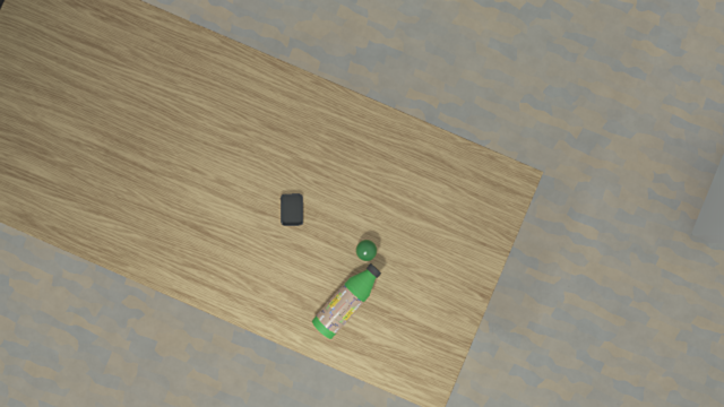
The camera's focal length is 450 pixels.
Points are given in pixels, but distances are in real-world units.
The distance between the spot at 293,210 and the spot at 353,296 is 21.2 cm.
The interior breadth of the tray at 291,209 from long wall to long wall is 4.1 cm.
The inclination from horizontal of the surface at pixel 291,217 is 0 degrees.
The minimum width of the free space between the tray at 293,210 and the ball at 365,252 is 11.7 cm.
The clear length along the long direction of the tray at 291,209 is 6.1 cm.
